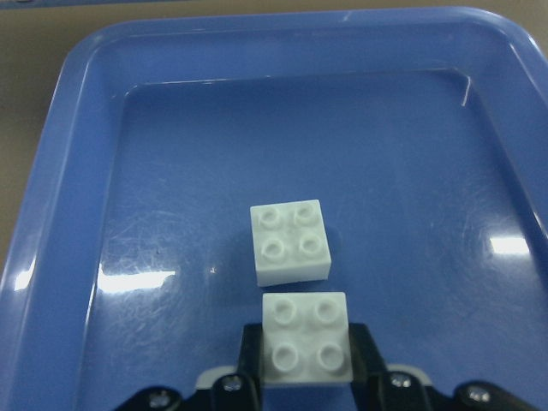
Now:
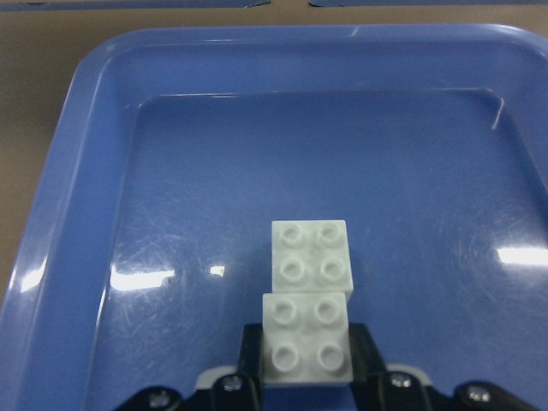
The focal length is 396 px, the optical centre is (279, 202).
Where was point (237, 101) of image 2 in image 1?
[220, 87]
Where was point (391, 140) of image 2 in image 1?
[366, 120]
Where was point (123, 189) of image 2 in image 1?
[114, 173]
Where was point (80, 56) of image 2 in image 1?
[69, 50]
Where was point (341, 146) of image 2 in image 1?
[319, 127]
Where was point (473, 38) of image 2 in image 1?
[442, 21]
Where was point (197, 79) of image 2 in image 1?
[181, 67]
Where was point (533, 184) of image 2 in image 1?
[499, 156]
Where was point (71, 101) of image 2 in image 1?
[61, 91]
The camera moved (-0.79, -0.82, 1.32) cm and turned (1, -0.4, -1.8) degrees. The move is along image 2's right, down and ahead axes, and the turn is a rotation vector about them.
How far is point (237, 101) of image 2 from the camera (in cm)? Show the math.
In image 1: (220, 87)
Lens distortion: small
Corrected for the turn = (220, 87) rotated by (-1, 0.4, 1.8) degrees = (227, 93)
Shift in x = 227 - 237 = -10 px
Pixels from centre = 227 - 279 = -52 px
Depth = (focal length * move right - pixels from centre * move ahead) / shift = (396 * (-0.79) - (-52) * 1.32) / (-10) = (-312.84 - (-68.64)) / (-10) = -244.2 / (-10) = 24.4 cm
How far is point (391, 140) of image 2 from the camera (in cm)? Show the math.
In image 1: (366, 120)
Lens distortion: small
Corrected for the turn = (366, 120) rotated by (-1, 0.4, 1.8) degrees = (371, 130)
Shift in x = 371 - 391 = -20 px
Pixels from centre = 371 - 279 = 92 px
Depth = (focal length * move right - pixels from centre * move ahead) / shift = (396 * (-0.79) - 92 * 1.32) / (-20) = (-312.84 - 121.44) / (-20) = -434.28 / (-20) = 21.7 cm
